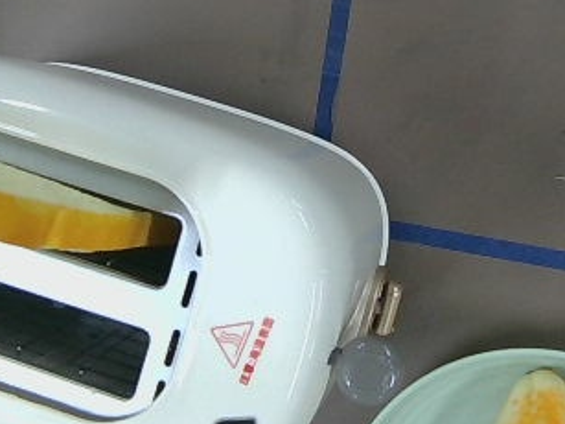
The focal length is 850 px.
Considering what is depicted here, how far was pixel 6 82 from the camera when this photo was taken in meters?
0.317

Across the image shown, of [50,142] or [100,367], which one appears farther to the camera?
[100,367]

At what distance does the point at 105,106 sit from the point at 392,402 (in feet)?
0.710

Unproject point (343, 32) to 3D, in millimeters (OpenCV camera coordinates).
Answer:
(31, -93, 437)

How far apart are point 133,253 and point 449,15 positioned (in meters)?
0.205

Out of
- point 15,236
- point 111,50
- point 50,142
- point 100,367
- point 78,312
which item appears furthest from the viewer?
point 111,50

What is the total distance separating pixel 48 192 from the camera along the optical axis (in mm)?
275

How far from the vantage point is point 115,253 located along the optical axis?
1.074 ft

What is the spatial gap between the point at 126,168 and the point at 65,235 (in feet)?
0.149

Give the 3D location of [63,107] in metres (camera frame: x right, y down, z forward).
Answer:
(-0.078, -0.037, 0.311)

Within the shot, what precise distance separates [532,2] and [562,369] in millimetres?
187

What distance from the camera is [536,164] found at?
1.397ft

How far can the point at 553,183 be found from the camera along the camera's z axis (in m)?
0.425

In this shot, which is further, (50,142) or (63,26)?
(63,26)

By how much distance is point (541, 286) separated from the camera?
1.428 ft

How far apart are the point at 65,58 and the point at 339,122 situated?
155mm

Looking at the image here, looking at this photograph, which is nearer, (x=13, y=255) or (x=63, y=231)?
(x=63, y=231)

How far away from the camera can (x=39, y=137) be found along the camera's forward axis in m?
0.309

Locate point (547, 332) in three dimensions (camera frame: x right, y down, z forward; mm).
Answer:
(138, 63, 439)

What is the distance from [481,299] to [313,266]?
0.587 ft

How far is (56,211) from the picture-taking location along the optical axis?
258mm

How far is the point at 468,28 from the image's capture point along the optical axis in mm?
422

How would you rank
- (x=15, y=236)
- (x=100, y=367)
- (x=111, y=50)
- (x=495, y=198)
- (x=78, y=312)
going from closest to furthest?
(x=15, y=236)
(x=100, y=367)
(x=78, y=312)
(x=495, y=198)
(x=111, y=50)
